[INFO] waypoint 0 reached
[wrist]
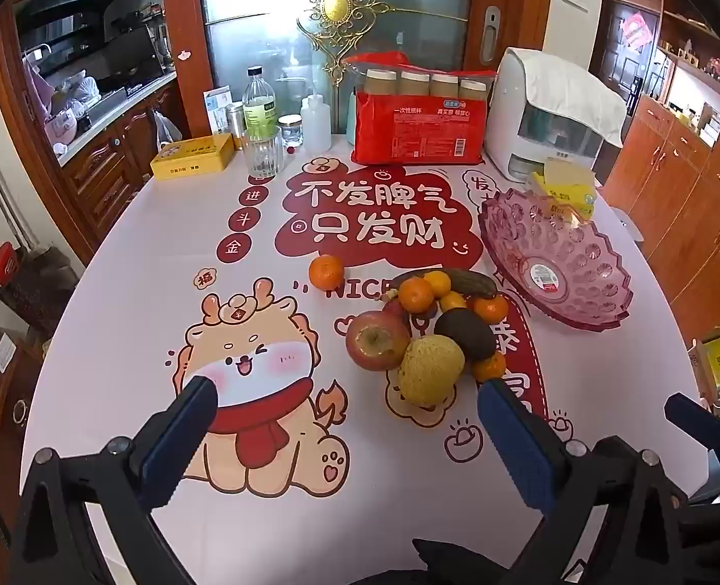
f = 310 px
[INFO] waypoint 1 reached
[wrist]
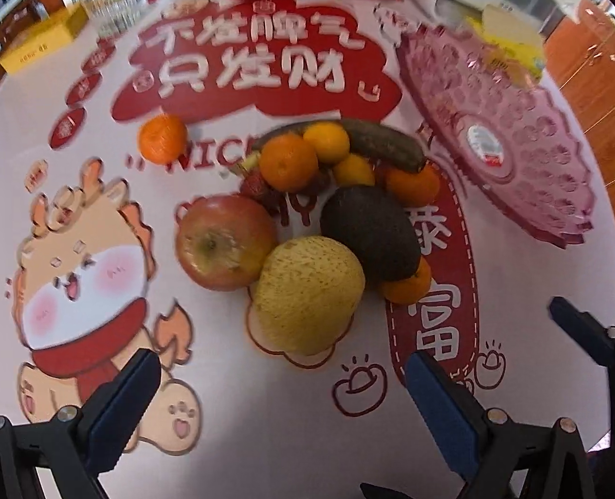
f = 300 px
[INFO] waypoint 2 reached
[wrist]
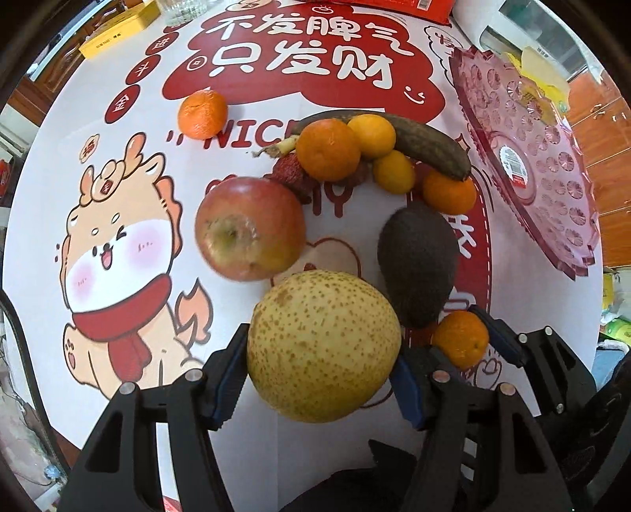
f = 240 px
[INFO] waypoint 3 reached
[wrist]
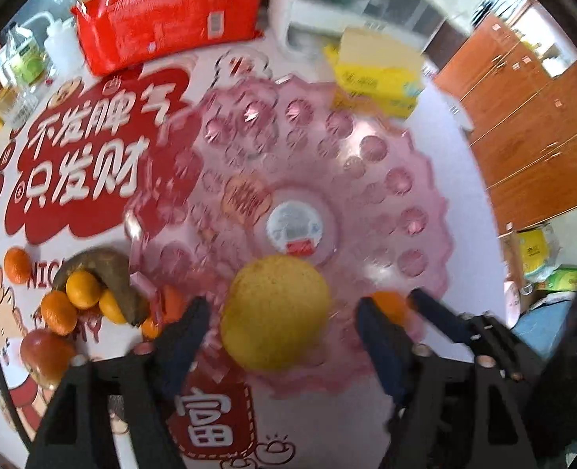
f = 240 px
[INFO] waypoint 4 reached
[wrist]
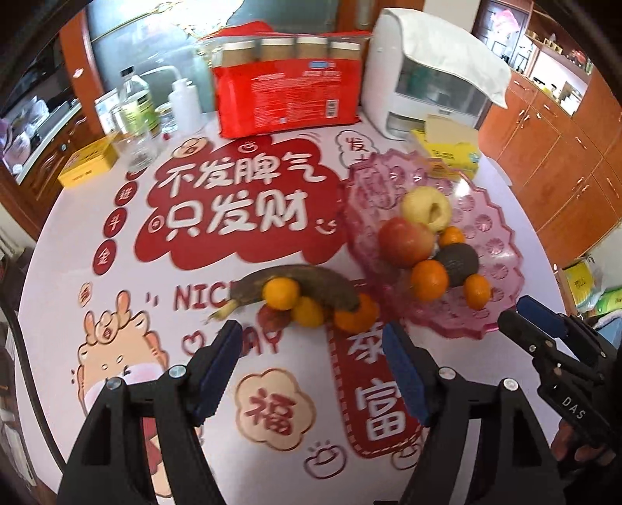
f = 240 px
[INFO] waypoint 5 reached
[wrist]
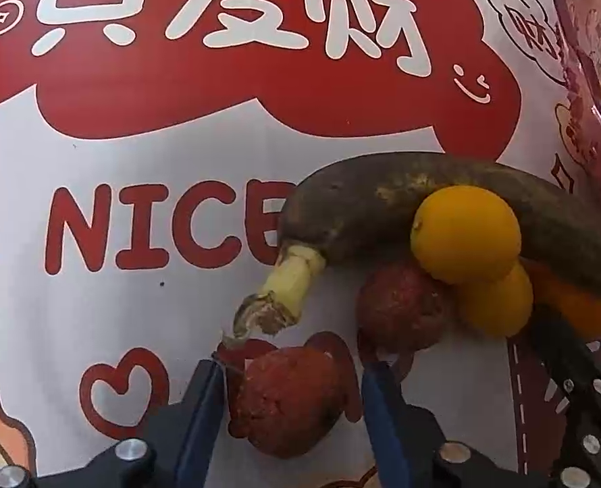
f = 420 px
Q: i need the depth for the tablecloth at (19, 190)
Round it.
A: 13 centimetres.
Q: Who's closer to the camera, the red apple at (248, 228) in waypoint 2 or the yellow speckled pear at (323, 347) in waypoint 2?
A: The yellow speckled pear is the nearer one.
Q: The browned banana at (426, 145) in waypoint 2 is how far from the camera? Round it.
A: Its depth is about 14 centimetres.
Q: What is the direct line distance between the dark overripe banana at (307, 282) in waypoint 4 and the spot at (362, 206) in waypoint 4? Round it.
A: The distance is about 12 centimetres.
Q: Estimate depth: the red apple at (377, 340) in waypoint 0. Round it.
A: Roughly 30 centimetres from the viewpoint.
